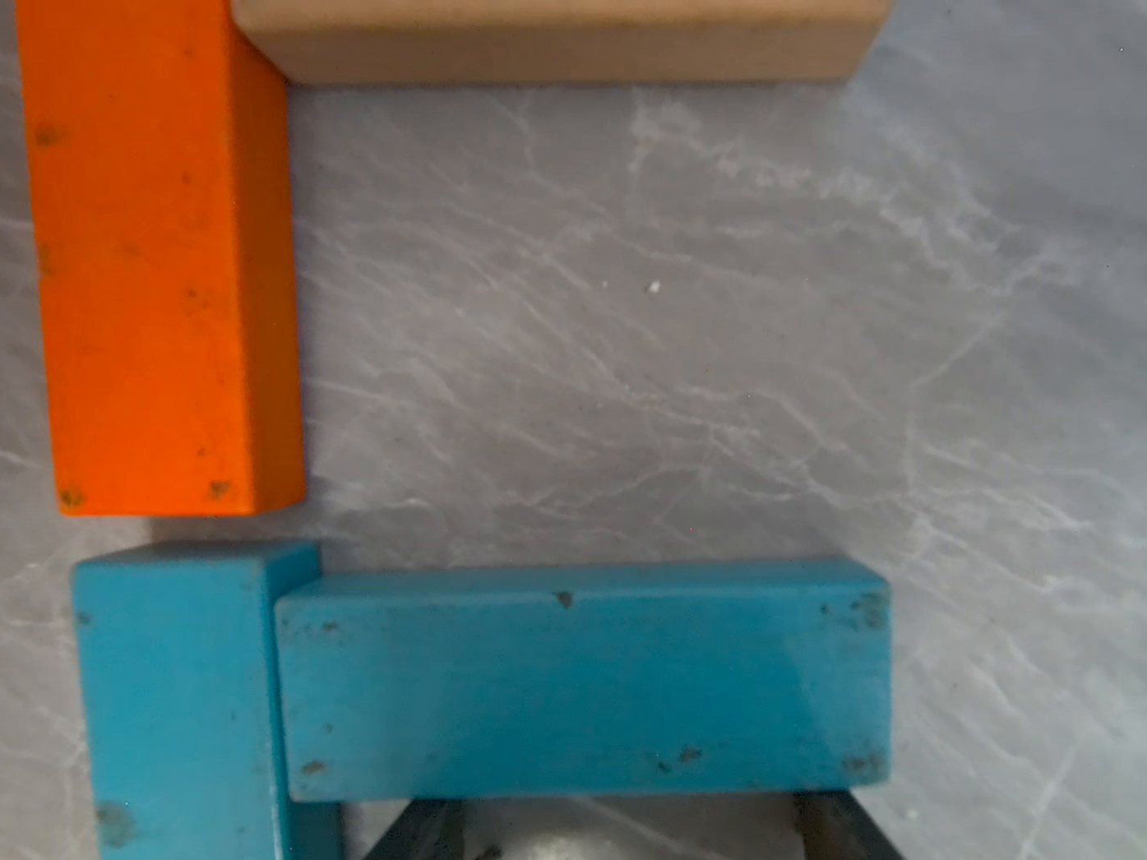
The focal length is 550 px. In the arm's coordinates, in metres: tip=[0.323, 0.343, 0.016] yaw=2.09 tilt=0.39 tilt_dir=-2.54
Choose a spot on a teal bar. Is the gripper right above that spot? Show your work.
Teal bar: at (585, 676)
Spot straight below the gripper: (637, 789)
Offset right in the image ≈ -0.007 m
Offset up in the image ≈ 0.026 m
Image right, in the arm's axes = (cos(yaw), sin(yaw)) = (cos(2.09), sin(2.09)) = (-0.496, 0.868)
Image up, in the arm's axes = (-sin(yaw), cos(yaw)) = (-0.868, -0.496)
Move = offset right × image right + offset up × image up = -0.007 × (-0.496, 0.868) + 0.026 × (-0.868, -0.496) = (-0.019, -0.019) m
New position = tip + move = (0.323, 0.343) + (-0.019, -0.019) = (0.304, 0.324) m
Distance to move = √((-0.019)² + (-0.019)²) = 0.027 m
Lined up (within 0.02 m)? 0.027 ≥ 0.02, so no
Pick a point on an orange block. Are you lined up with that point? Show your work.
Orange block: at (159, 258)
Spot straight below the gripper: (637, 789)
Offset right in the image ≈ -0.067 m
Offset up in the image ≈ 0.081 m
Image right, in the arm's axes = (cos(yaw), sin(yaw)) = (cos(2.09), sin(2.09)) = (-0.496, 0.868)
Image up, in the arm's axes = (-sin(yaw), cos(yaw)) = (-0.868, -0.496)
Move = offset right × image right + offset up × image up = -0.067 × (-0.496, 0.868) + 0.081 × (-0.868, -0.496) = (-0.037, -0.098) m
New position = tip + move = (0.323, 0.343) + (-0.037, -0.098) = (0.286, 0.245) m
Distance to move = √((-0.037)² + (-0.098)²) = 0.105 m
Lined up (within 0.02 m)? 0.105 ≥ 0.02, so no
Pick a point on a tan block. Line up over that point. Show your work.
Tan block: at (554, 36)
Spot straight below the gripper: (637, 789)
Offset right in the image ≈ -0.012 m
Offset up in the image ≈ 0.110 m
Image right, in the arm's axes = (cos(yaw), sin(yaw)) = (cos(2.09), sin(2.09)) = (-0.496, 0.868)
Image up, in the arm's axes = (-sin(yaw), cos(yaw)) = (-0.868, -0.496)
Move = offset right × image right + offset up × image up = -0.012 × (-0.496, 0.868) + 0.110 × (-0.868, -0.496) = (-0.090, -0.065) m
New position = tip + move = (0.323, 0.343) + (-0.090, -0.065) = (0.233, 0.278) m
Distance to move = √((-0.090)² + (-0.065)²) = 0.111 m
Lined up to begin with (within 0.02 m)? 0.111 ≥ 0.02, so no
